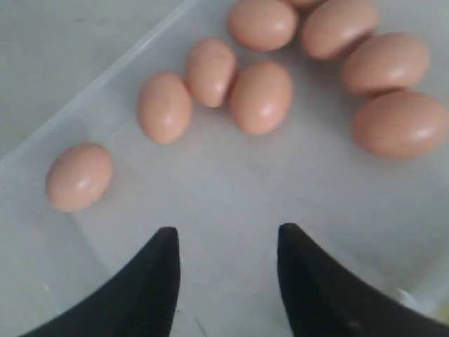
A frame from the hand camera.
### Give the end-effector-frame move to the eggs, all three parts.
0.025 meters to the right, 0.027 meters up, 0.139 meters forward.

